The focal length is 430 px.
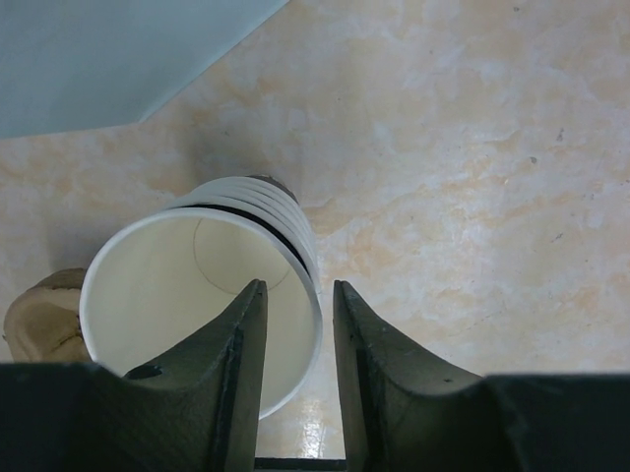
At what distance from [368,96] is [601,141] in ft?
0.60

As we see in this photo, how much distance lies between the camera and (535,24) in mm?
305

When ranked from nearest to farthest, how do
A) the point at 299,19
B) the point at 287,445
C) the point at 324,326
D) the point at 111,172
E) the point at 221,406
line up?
the point at 221,406, the point at 299,19, the point at 111,172, the point at 324,326, the point at 287,445

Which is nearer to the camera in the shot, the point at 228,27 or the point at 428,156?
the point at 228,27

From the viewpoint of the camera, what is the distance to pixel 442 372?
0.07 m

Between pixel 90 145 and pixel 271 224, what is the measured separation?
240mm

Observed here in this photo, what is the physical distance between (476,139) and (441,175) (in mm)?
37

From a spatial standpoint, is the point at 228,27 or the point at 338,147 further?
the point at 338,147

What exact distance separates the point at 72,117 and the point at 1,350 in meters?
0.28

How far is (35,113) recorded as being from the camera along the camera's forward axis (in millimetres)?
178

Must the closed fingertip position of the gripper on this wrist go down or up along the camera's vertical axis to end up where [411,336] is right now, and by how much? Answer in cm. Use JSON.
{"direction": "down", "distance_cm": 6.9}

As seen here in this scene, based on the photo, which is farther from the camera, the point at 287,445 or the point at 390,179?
the point at 287,445

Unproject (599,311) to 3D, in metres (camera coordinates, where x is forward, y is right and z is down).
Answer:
(0.372, 0.245, 0.065)

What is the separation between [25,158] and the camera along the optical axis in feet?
1.07

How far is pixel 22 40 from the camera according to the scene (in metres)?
0.13

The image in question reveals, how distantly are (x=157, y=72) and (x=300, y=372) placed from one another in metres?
0.20

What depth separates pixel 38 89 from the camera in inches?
6.40

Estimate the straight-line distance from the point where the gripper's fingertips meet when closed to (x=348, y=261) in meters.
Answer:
0.21

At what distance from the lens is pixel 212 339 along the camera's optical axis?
92 millimetres

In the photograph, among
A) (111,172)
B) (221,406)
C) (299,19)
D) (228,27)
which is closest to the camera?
(221,406)

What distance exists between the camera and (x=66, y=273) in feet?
0.97

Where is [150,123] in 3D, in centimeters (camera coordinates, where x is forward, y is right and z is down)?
(32.0, -12.6, -8.6)

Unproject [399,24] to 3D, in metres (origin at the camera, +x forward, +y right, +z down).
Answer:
(0.303, 0.060, -0.151)

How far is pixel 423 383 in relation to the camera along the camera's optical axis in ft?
0.21

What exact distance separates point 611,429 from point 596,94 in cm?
36.4

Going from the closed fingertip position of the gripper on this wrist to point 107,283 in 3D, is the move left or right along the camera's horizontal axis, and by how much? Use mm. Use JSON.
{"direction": "left", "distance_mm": 74}

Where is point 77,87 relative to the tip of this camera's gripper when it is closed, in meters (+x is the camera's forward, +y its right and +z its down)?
(0.036, -0.101, -0.086)
